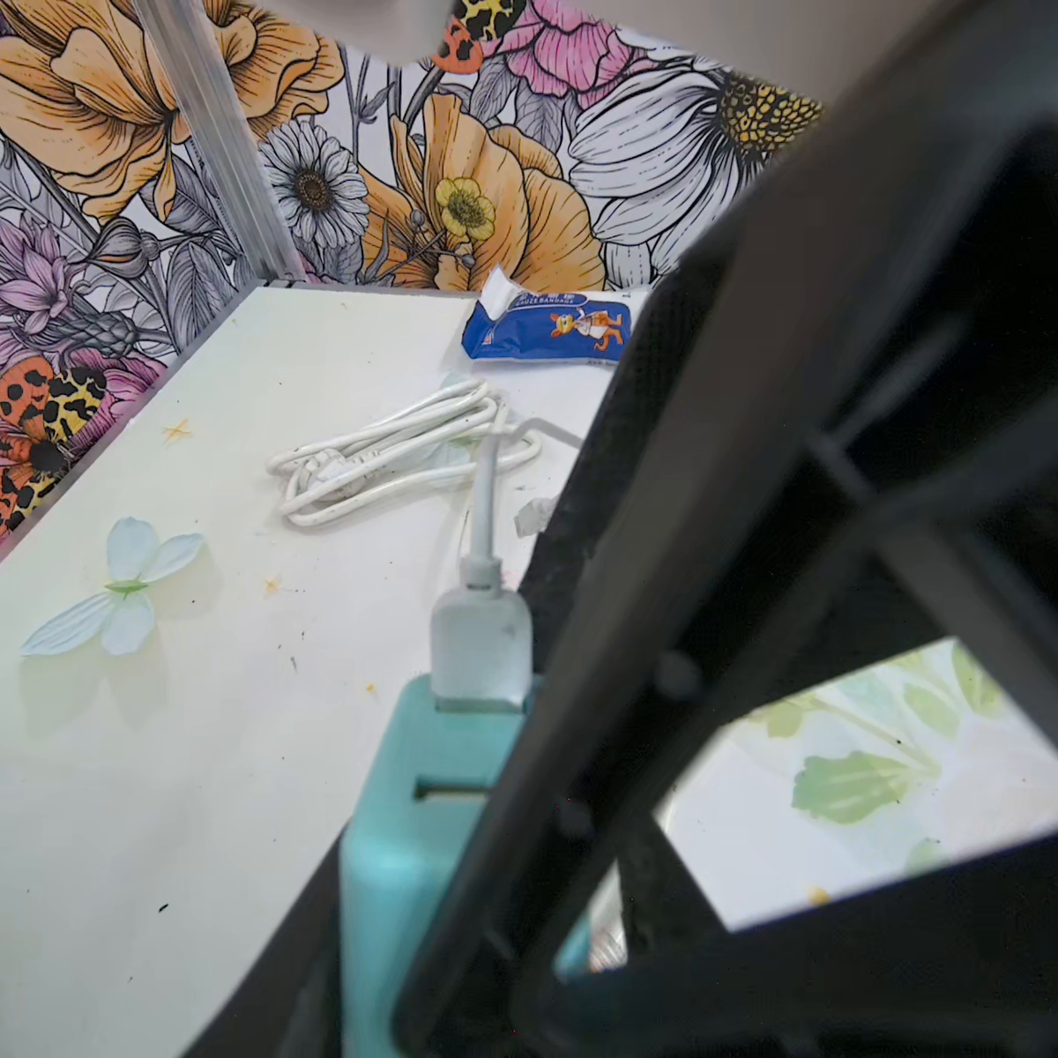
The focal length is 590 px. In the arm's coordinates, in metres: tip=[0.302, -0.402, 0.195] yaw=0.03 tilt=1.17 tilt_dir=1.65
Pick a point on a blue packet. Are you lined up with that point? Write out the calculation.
Blue packet: pixel (525, 324)
Where the gripper would land if lowered straight down: (563, 966)
Error right in the picture ~ -0.001 m
Error up in the picture ~ 0.389 m
Picture right, in the arm's axes = (cos(yaw), sin(yaw)) = (cos(0.03), sin(0.03)) = (1.000, 0.030)
Picture up, in the arm's axes = (-sin(yaw), cos(yaw)) = (-0.030, 1.000)
Move = error right * picture right + error up * picture up = -0.001 * (1.000, 0.030) + 0.389 * (-0.030, 1.000) = (-0.013, 0.389) m
New position = tip + move = (0.302, -0.402) + (-0.013, 0.389) = (0.289, -0.013) m
Distance to move = sqrt((-0.013)**2 + 0.389**2) = 0.389 m
Lined up (within 0.02 m)? 0.389 >= 0.02, so no
